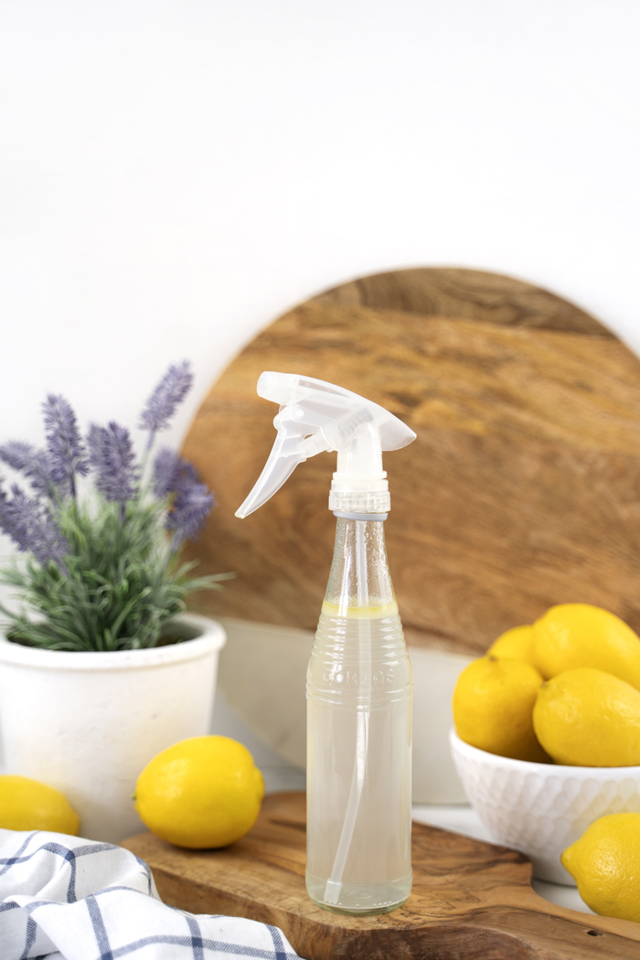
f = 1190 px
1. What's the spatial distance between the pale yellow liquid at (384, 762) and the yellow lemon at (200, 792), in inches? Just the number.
5.1
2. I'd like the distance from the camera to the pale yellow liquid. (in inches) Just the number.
27.0
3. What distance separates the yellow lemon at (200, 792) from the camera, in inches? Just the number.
29.4
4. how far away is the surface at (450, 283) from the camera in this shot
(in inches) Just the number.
34.8
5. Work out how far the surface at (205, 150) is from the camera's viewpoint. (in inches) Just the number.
37.5
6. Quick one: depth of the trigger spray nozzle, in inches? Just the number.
26.9
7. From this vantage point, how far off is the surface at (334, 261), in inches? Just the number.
36.9
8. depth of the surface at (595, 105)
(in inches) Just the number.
34.5
